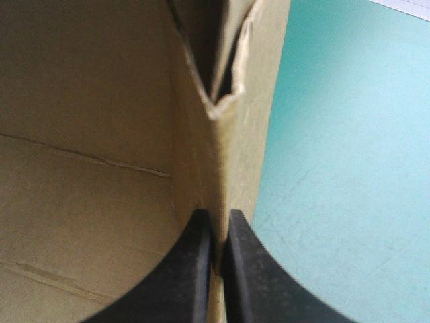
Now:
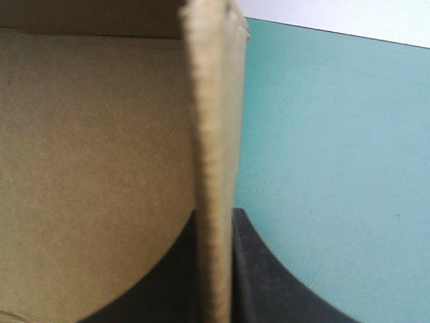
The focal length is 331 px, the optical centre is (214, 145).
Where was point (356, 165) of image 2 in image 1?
out of view
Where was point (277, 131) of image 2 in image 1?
[370, 86]
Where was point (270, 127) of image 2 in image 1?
[362, 81]
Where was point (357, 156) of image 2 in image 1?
out of view
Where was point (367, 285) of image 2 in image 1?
out of view
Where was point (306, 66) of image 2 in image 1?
[409, 43]
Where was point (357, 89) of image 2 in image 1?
out of view
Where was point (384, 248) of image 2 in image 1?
out of view
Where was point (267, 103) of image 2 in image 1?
[362, 60]
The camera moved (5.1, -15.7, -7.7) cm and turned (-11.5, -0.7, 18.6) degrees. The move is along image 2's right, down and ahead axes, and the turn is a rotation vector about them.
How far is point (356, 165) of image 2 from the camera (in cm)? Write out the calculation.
Same point in image 1: out of view, so can't triangulate
Depth ≈ 36.5 cm
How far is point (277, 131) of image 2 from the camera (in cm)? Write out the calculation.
Same point in image 1: (370, 86)
Lens distortion: small
Corrected for the turn = (370, 86) rotated by (11.5, 0.7, -18.6) degrees = (346, -38)
Shift in y = -38 - 131 = -169 px
Pixels from centre = -38 - 145 = -183 px
Depth = (focal length × move down - pixels from centre × move ahead) / shift = (331 × (-15.7) - (-183) × (-7.7)) / (-169) = (-5196.7 - 1409.1) / (-169) = -6605.8 / (-169) = 39.1 cm
